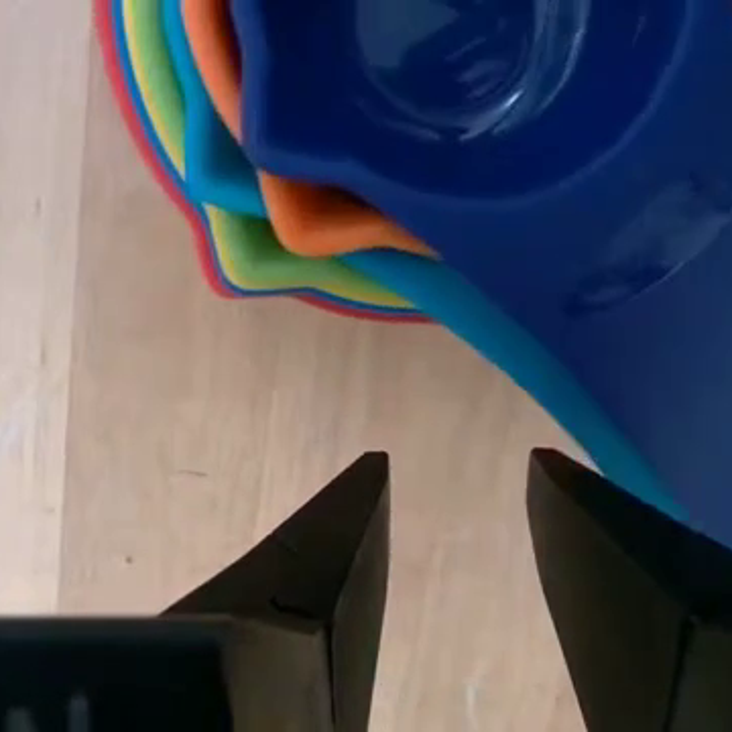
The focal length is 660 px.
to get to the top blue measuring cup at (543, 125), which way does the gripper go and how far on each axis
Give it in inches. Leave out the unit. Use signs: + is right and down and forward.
(0.3, -2.2, -0.4)
